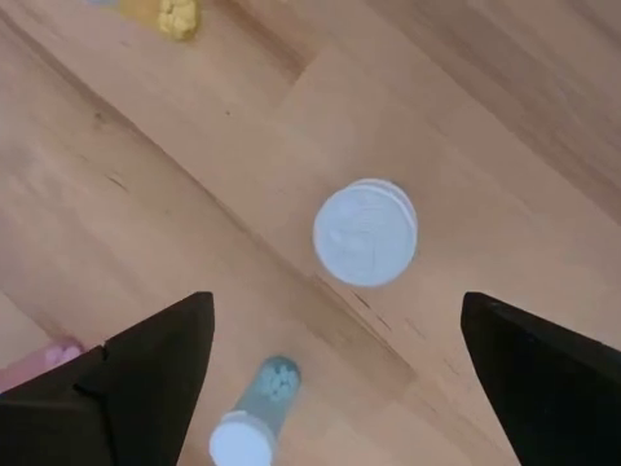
1. From where this photo was taken, how far away is the spot at pixel (73, 73)? Answer in a sentence.
The estimated depth of the spot at pixel (73, 73) from the camera is 219 mm.
2. How far does the spot at pixel (75, 106) sit from the spot at pixel (359, 365)? Answer in a sentence.
From the spot at pixel (359, 365) to the spot at pixel (75, 106) it is 203 mm.
3. the spot at pixel (450, 432) vs the spot at pixel (611, 87), which is further away
Answer in a sentence.
Of the spot at pixel (450, 432) and the spot at pixel (611, 87), the one farther from the camera is the spot at pixel (450, 432).
4. Quick one: depth of the spot at pixel (359, 365)? Answer in a sentence.
Relative to the camera, the spot at pixel (359, 365) sits at a depth of 214 mm.
5. Is the spot at pixel (148, 58) more distant from the camera than 300 mm? Answer yes or no.
No.
6. Looking at this photo, what's the depth of the spot at pixel (286, 246)? Answer in a sentence.
Seen from the camera, the spot at pixel (286, 246) lies at a depth of 211 mm.
